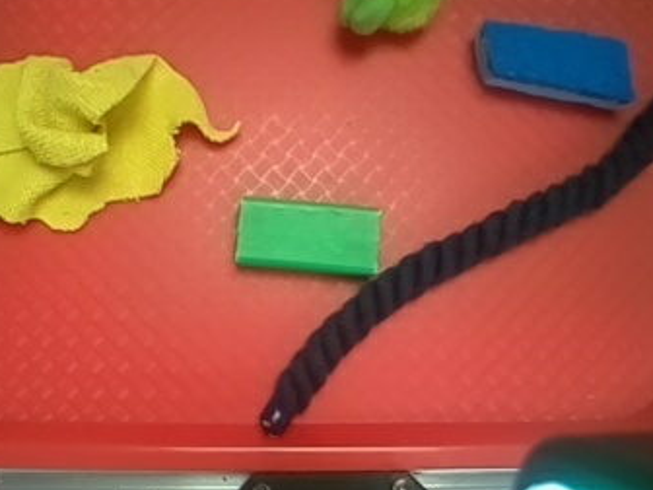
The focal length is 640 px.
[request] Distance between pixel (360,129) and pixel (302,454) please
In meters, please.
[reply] 0.146
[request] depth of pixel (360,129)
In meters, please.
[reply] 0.297
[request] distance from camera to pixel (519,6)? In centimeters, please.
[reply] 31.3
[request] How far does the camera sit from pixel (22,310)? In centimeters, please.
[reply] 27.6
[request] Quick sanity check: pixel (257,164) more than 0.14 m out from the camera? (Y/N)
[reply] Y
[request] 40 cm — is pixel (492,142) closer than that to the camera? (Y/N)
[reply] Y
